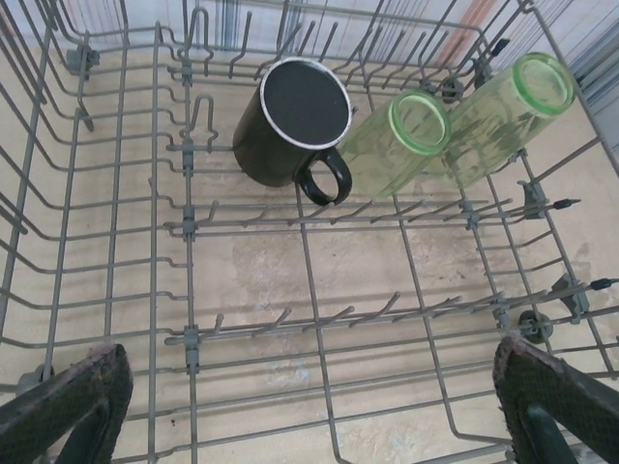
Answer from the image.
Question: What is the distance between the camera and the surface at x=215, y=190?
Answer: Its depth is about 40.5cm.

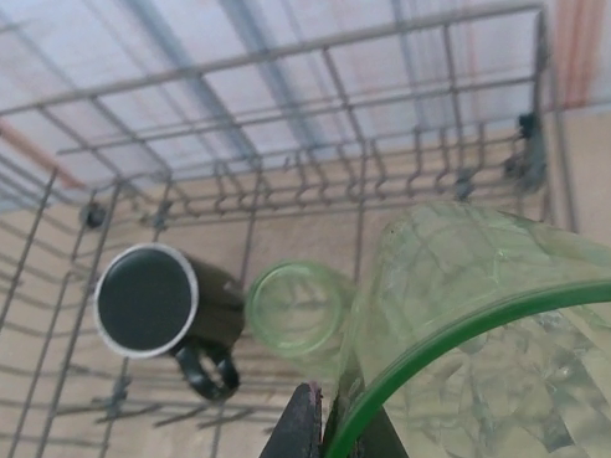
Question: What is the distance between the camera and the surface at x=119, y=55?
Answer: Its depth is about 47.6cm.

